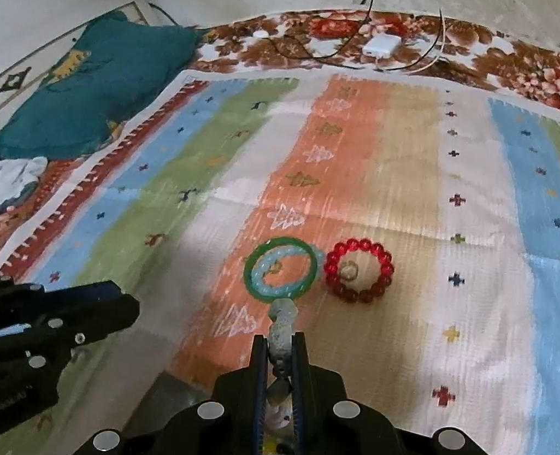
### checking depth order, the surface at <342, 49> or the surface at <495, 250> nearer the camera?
surface at <495, 250>

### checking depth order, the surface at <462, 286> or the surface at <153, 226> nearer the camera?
surface at <462, 286>

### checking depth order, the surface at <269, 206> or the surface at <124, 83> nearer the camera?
surface at <269, 206>

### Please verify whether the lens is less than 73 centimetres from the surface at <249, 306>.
Yes.

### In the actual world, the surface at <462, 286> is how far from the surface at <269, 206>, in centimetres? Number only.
23.3

